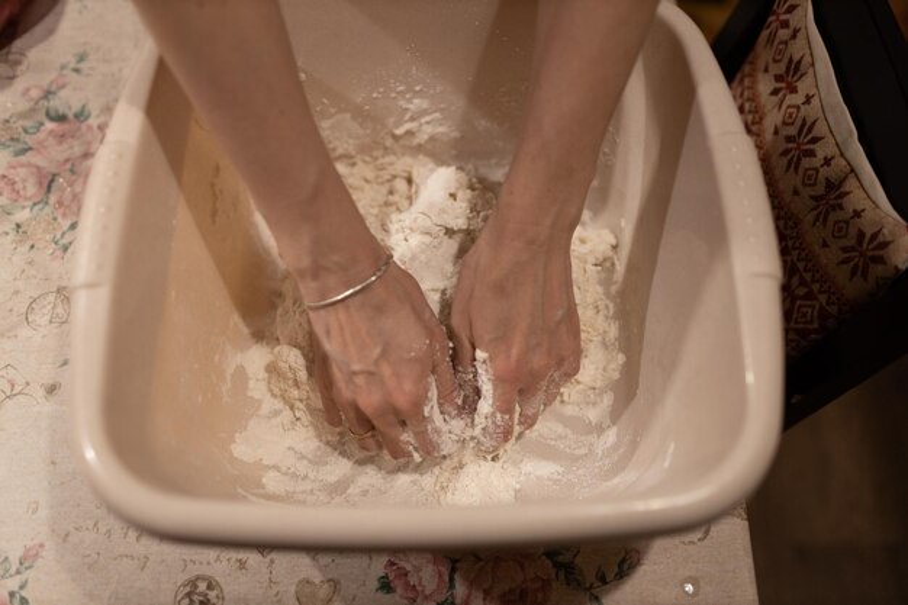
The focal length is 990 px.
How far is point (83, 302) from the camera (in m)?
0.553
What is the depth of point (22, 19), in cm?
87.4
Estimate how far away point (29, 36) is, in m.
0.866
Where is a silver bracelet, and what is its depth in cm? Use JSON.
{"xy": [353, 289], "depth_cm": 61.0}
